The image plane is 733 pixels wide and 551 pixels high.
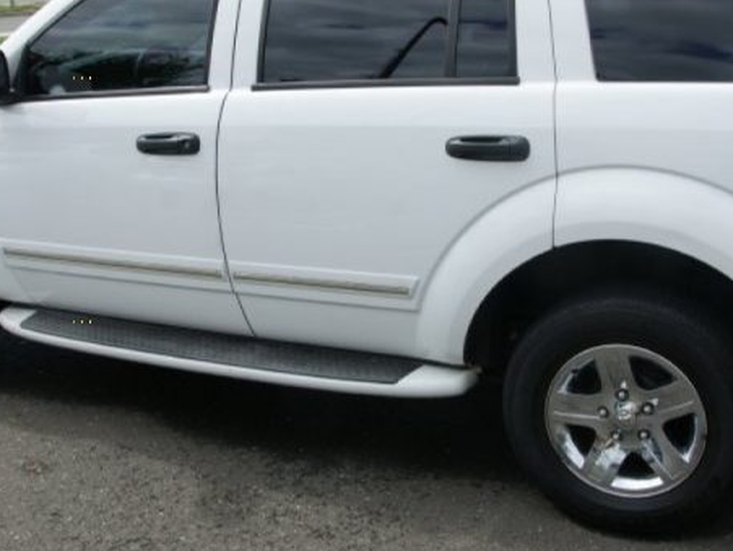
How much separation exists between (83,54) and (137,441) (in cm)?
150

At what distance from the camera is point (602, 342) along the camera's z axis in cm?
330

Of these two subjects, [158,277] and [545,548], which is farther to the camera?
[158,277]

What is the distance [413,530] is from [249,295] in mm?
988

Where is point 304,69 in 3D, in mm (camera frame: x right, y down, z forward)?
(-209, -699, 3729)

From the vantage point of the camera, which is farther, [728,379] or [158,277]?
[158,277]

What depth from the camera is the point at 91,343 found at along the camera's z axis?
13.8 ft

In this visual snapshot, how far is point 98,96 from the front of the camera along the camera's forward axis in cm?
412

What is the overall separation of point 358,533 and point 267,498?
400 mm

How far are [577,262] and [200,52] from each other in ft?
5.05

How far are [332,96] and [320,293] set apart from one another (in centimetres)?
66

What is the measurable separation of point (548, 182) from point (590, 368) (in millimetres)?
590

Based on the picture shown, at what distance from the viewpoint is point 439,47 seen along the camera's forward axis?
11.5 ft

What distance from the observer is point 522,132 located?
10.8 ft

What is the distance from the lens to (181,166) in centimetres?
386

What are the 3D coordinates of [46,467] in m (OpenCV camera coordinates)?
(-1.15, 0.69, 4.05)

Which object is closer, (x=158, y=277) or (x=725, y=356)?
(x=725, y=356)

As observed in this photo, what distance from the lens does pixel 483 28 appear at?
135 inches

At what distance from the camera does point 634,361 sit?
332cm

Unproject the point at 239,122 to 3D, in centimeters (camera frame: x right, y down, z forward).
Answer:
(-43, -52, 373)

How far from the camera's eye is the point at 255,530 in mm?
3558
